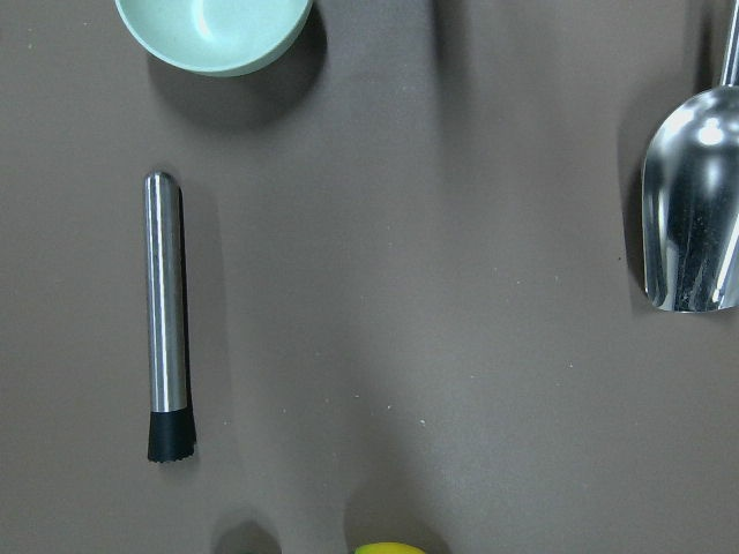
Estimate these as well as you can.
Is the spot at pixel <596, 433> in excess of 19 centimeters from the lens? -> Yes
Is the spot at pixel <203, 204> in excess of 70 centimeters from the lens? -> No
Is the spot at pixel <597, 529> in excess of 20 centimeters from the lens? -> Yes
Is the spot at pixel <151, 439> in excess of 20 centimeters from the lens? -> Yes
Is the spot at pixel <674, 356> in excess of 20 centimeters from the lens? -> Yes
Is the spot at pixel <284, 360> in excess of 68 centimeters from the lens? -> No
